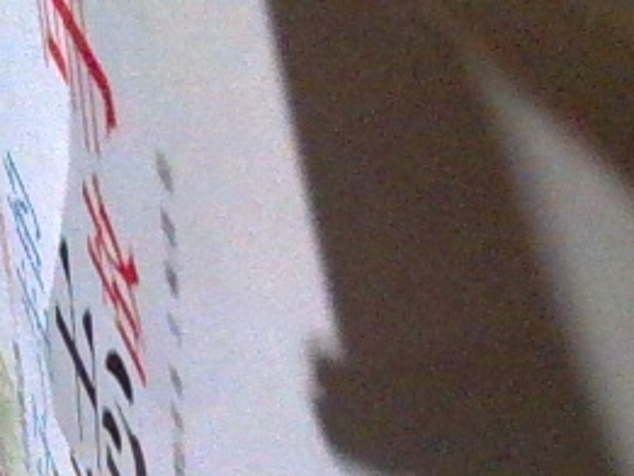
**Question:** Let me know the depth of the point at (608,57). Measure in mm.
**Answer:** Approx. 62 mm.

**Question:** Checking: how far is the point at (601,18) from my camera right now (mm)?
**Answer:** Approx. 62 mm.

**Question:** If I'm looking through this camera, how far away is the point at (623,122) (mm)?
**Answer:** Approx. 62 mm.

